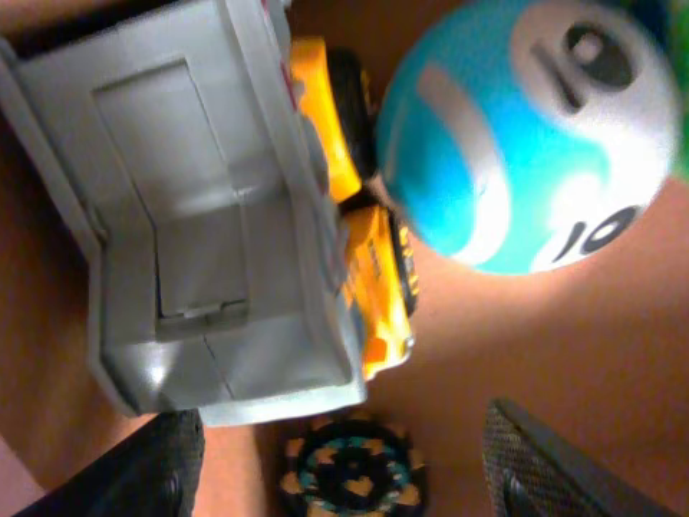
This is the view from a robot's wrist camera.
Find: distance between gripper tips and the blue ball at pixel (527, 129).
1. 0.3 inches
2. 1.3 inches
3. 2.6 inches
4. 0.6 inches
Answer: 3.
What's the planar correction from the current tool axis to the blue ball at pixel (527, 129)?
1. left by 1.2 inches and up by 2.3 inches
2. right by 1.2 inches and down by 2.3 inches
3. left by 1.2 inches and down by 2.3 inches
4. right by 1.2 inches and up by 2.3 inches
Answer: 4.
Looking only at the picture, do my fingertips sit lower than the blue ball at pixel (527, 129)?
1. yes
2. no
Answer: 1.
